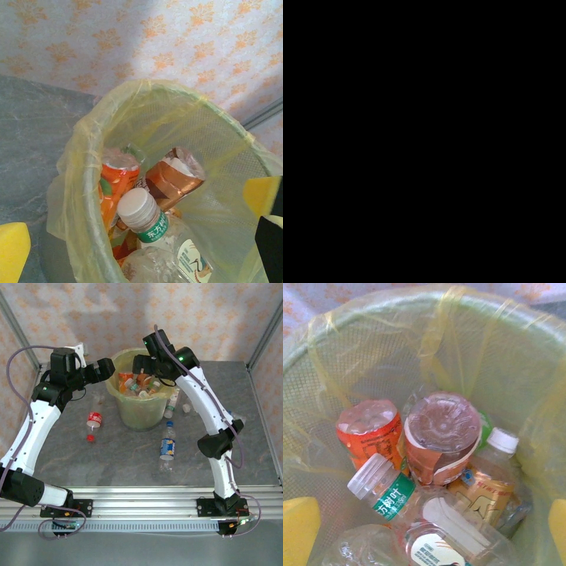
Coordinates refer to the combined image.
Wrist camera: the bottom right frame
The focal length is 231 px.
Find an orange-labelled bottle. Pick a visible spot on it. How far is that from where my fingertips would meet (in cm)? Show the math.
Where the fingertips would meet: pixel (434, 509), depth ≈ 9.3 cm
Orange-labelled bottle: pixel (371, 433), depth ≈ 20.7 cm
Forward = object depth - fingertip depth = 20.7 - 9.3 = 11.4 cm
Right of the fingertips ≈ -5.7 cm
Down from the fingertips ≈ -2.6 cm
Distance = sqrt(forward^2 + right^2 + down^2) = sqrt(11.4^2 + (-5.7)^2 + (-2.6)^2) = 13.0 cm
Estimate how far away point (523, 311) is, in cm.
13.3
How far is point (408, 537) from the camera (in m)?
0.18
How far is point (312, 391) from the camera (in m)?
0.20
